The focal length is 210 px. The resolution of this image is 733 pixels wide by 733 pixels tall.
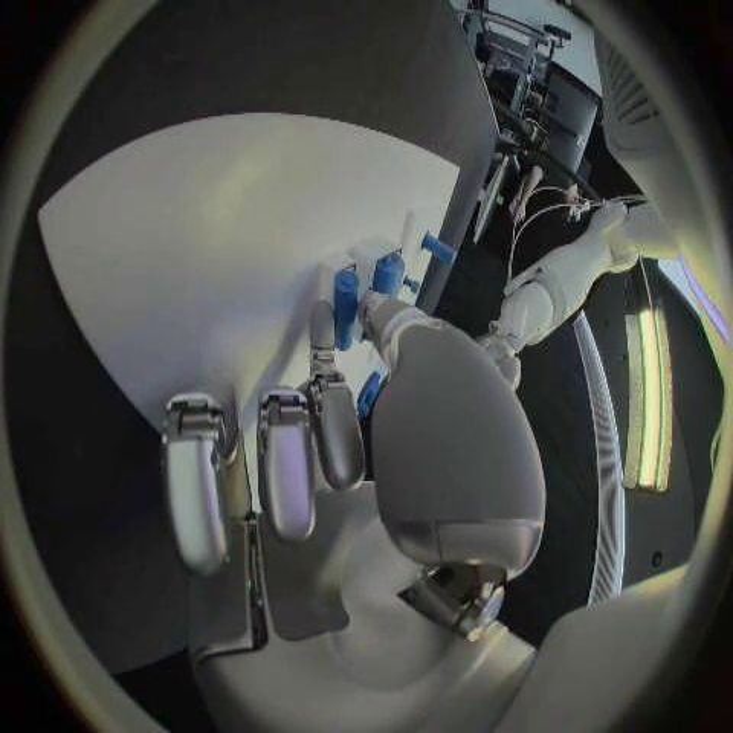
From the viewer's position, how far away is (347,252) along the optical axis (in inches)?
5.14

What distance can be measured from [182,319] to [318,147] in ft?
0.269

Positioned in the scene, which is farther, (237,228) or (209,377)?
(209,377)

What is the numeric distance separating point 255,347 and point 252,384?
0.85 inches

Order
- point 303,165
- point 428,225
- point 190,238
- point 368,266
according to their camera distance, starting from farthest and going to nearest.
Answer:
point 428,225, point 368,266, point 303,165, point 190,238

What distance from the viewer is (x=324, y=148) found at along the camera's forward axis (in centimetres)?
7.4

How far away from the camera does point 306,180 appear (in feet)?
0.254

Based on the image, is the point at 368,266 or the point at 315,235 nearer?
the point at 315,235

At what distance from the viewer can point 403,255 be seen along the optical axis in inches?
8.01

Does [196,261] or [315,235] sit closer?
[196,261]

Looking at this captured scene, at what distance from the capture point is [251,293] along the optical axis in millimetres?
85

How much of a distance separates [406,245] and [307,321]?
0.432 feet

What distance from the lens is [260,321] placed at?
98mm

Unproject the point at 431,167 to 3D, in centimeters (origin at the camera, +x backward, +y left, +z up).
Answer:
(-16.6, -7.1, 16.0)

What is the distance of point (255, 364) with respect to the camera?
0.110 metres

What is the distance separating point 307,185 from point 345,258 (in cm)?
4.7

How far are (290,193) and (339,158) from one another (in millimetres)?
32

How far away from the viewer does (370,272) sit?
13.9cm

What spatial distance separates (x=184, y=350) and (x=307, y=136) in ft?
0.290

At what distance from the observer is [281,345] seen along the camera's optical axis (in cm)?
12.2

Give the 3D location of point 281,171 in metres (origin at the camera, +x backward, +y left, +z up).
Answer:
(-0.066, 0.032, 0.062)

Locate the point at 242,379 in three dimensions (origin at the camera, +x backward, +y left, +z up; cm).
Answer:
(-10.5, 6.7, -0.7)

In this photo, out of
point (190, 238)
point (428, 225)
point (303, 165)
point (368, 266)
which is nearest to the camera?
point (190, 238)
